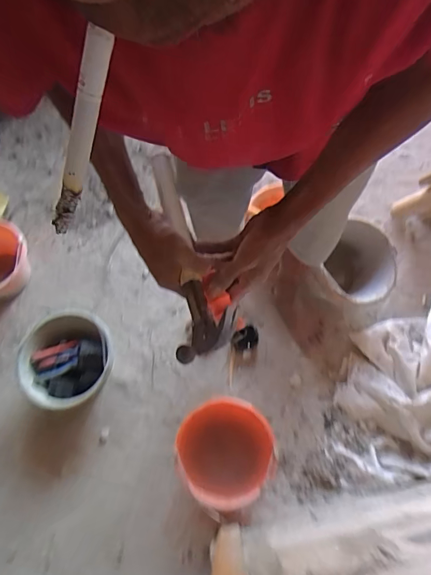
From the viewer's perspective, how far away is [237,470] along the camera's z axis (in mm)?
1011

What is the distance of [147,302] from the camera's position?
1.350 meters

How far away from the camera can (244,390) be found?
122.9 centimetres

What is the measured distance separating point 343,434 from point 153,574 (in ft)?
2.063

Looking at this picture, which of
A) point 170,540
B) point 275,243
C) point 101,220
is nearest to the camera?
point 275,243

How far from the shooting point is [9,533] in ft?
3.568

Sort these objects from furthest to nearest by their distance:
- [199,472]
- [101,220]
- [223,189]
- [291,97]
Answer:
[101,220]
[199,472]
[223,189]
[291,97]

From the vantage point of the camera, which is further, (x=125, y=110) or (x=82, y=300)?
(x=82, y=300)

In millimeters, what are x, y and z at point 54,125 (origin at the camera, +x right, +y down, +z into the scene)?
(-660, -662, 1678)

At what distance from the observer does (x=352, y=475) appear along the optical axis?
1114 mm

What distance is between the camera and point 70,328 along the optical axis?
4.192 feet

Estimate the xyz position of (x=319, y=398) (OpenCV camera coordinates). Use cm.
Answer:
(30.8, 32.8, 121.8)

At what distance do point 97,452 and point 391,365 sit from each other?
89.2cm

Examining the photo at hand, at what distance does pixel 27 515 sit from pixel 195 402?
0.538m

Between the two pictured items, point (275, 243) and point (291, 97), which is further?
point (275, 243)

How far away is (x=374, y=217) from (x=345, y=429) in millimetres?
712

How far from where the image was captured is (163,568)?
1.080m

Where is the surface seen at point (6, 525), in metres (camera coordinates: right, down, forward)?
(-0.555, 0.631, 1.089)

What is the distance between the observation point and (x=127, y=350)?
4.272 feet

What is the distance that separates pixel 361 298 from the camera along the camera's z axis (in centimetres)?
113.6

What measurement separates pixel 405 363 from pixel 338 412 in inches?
9.56

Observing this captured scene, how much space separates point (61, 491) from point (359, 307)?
1046 mm

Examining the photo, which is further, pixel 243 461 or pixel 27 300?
pixel 27 300
